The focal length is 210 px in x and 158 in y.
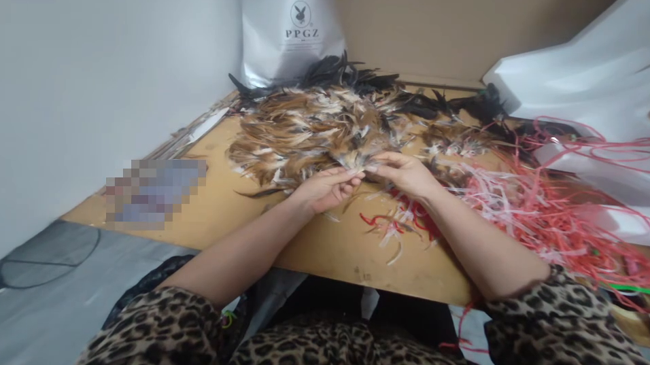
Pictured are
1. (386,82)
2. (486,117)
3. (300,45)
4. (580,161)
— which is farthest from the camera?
(386,82)

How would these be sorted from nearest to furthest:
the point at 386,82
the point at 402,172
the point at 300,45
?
the point at 402,172
the point at 300,45
the point at 386,82

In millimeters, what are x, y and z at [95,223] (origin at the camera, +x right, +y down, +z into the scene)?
(-371, 87, 353)

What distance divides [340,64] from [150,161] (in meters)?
0.557

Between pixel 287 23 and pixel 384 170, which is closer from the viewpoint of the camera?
pixel 384 170

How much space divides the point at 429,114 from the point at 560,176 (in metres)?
0.320

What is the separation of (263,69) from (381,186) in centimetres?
49.7

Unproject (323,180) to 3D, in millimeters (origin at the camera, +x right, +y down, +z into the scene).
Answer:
(-2, -6, 327)

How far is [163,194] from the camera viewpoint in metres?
0.390

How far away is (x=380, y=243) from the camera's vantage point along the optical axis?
359 mm

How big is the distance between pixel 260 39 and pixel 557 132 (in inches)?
30.85

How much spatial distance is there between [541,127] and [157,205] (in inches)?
34.27

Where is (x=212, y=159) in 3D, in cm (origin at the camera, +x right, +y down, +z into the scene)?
(-23.2, -6.4, 43.2)

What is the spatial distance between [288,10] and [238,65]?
0.742 feet

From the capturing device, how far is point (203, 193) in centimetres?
43.6

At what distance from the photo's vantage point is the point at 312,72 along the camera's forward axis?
505 millimetres

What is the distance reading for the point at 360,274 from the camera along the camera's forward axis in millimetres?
333

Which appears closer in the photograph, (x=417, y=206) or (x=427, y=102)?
(x=417, y=206)

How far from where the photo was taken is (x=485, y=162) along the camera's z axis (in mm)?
478

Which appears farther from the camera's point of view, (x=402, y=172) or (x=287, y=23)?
(x=287, y=23)

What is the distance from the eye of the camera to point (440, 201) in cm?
31.4

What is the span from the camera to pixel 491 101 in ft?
1.946

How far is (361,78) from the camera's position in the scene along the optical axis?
0.568 m
